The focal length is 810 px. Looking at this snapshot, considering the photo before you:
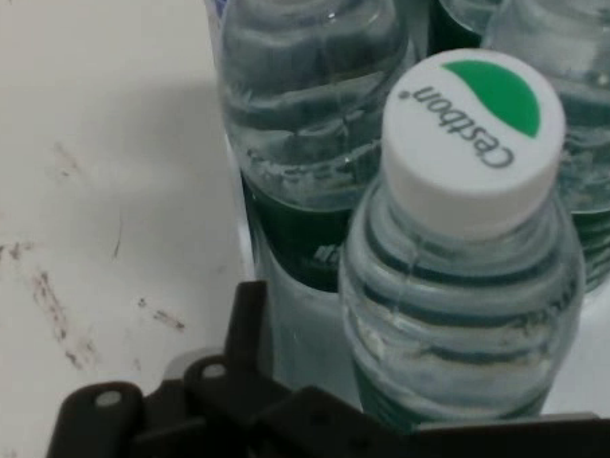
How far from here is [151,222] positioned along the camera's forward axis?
0.361 meters

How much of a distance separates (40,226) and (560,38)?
25.3 centimetres

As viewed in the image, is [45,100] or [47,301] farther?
[45,100]

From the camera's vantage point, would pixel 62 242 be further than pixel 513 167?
Yes

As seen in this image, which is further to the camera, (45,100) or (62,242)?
(45,100)

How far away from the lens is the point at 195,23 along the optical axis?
0.414 meters

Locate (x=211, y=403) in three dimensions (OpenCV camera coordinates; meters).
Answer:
(-0.015, 0.028, 0.130)

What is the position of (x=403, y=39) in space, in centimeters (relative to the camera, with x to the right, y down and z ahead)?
(2.7, -5.1, 21.7)

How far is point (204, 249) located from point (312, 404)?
23.9cm

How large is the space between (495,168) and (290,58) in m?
0.079

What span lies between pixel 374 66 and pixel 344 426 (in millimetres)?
118

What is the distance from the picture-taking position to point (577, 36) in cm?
19.0

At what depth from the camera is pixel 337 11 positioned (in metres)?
0.192

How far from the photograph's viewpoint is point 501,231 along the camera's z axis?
15.0 cm

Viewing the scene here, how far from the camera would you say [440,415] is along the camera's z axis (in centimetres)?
20.6

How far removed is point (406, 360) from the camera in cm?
18.8

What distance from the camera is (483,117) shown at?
0.463 ft

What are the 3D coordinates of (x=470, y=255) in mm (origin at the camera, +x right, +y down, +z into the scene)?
(32, 5, 157)

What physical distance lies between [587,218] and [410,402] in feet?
0.262

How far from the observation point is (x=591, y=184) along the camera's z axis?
8.74 inches

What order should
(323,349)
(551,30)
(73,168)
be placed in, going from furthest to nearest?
(73,168)
(323,349)
(551,30)

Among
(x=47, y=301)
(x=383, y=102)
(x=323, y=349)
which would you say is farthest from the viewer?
(x=47, y=301)

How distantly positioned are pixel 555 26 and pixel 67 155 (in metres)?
0.257
